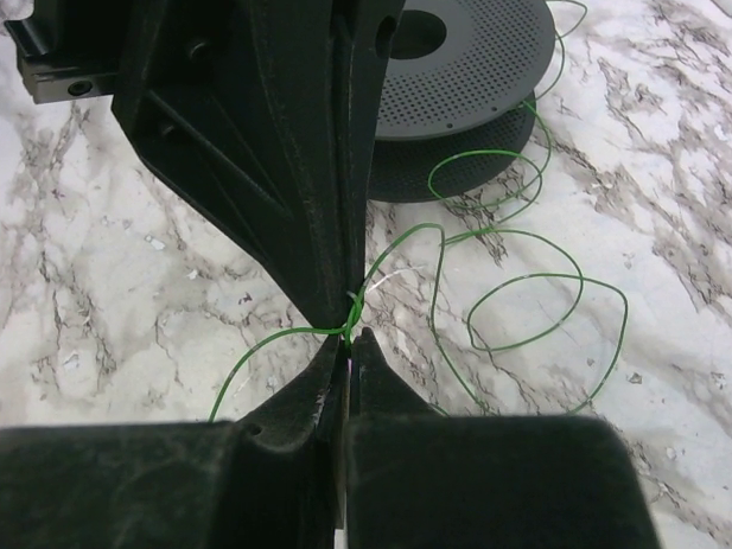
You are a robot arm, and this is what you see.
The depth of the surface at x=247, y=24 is 0.102 m.
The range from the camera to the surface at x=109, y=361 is 0.305 m.
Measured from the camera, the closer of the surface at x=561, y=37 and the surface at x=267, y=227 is the surface at x=267, y=227.
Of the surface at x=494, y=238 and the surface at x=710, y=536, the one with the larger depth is the surface at x=494, y=238.
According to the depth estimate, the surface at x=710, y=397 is 0.252 m from the camera.
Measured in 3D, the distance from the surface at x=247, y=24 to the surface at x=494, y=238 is 0.243 m.
